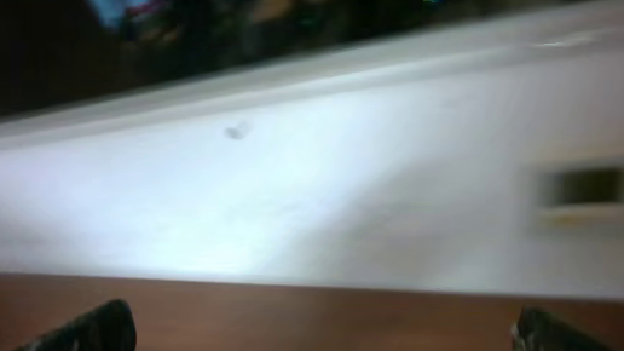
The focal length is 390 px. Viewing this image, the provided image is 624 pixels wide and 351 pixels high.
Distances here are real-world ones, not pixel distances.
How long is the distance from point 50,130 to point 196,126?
0.289 meters

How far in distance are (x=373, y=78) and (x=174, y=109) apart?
0.926 feet

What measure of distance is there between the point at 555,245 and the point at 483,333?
0.525 feet

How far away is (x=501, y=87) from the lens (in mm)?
390

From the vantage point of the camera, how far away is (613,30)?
0.341 metres

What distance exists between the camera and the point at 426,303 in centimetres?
60.7

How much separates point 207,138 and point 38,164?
390 mm

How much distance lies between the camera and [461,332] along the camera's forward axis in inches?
21.78

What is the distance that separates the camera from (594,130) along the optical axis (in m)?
0.387

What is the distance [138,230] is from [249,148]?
364 mm

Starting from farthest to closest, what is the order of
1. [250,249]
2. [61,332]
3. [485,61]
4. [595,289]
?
[250,249] → [595,289] → [485,61] → [61,332]

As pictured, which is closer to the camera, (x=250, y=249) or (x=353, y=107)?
(x=353, y=107)

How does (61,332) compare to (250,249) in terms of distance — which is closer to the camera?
(61,332)

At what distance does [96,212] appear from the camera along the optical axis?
0.771 m

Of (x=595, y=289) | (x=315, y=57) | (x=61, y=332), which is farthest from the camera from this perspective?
(x=595, y=289)

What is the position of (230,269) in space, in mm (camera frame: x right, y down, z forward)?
(-157, 181, 763)

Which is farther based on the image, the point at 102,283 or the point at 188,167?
the point at 102,283

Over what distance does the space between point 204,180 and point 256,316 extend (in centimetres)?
26.0

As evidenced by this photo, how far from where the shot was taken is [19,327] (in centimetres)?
87.0

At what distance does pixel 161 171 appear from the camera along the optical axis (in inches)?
24.99

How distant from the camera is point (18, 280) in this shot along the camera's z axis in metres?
1.020

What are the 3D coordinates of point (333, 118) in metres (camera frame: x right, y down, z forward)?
(0.026, -0.069, 0.474)

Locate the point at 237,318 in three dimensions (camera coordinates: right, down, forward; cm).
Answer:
(-13.2, 25.5, 70.1)
